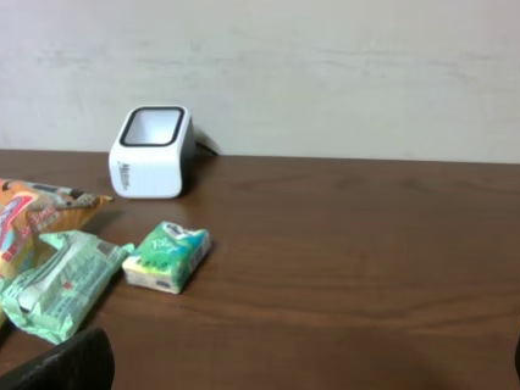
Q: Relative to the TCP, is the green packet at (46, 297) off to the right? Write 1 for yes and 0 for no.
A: 0
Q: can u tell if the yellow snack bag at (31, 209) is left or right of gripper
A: left
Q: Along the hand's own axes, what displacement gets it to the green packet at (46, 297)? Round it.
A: 8 inches left; 4 inches down; 7 inches forward
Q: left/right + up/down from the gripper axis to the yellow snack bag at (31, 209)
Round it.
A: 10 inches left; 3 inches down
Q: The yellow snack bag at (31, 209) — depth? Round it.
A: 14 inches
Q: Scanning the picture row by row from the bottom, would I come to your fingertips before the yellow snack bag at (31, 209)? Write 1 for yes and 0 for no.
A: 1
